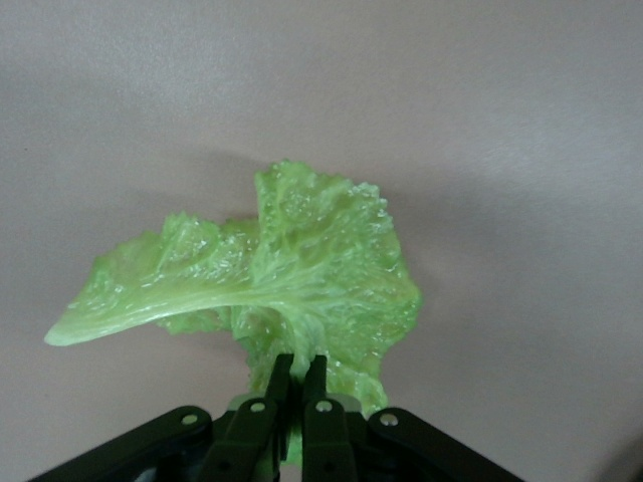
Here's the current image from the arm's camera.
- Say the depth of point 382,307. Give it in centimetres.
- 14.7 centimetres.
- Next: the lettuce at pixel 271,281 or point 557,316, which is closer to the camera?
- The lettuce at pixel 271,281.
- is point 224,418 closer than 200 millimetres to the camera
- Yes.
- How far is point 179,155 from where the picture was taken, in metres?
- 0.200 metres.
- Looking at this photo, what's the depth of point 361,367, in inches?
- 5.9 inches.
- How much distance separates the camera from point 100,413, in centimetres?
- 24.0 centimetres.
